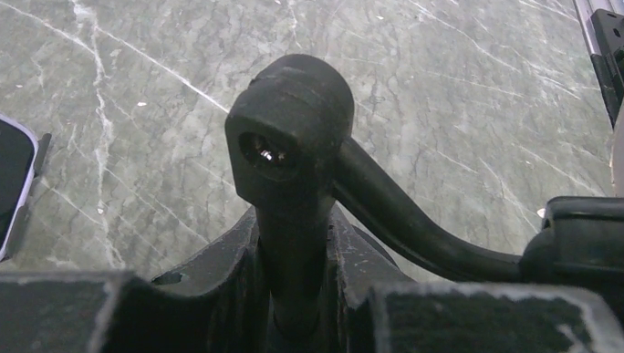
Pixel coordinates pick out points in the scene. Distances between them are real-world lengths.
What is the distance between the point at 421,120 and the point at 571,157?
12.0cm

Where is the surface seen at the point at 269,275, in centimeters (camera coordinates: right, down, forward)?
(-1.2, 2.7, 10.9)

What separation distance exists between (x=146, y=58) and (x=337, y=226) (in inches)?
9.02

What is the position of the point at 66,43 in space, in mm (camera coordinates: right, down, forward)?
(-173, -94, 274)

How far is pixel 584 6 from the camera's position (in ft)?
1.439

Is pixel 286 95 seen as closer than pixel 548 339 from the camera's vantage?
No

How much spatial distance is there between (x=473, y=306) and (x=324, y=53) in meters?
0.301

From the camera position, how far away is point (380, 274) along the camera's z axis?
0.082 m

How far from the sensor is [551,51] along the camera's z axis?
14.71 inches

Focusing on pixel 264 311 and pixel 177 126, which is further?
pixel 177 126

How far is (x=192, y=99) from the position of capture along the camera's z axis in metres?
0.264

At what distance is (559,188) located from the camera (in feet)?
0.894

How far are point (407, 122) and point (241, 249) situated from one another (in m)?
0.215

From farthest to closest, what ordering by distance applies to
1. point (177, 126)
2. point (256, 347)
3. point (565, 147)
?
point (565, 147)
point (177, 126)
point (256, 347)

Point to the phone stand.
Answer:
(292,138)

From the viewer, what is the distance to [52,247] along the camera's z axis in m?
0.196

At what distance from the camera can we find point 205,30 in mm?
306

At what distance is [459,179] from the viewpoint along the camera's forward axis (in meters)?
0.263
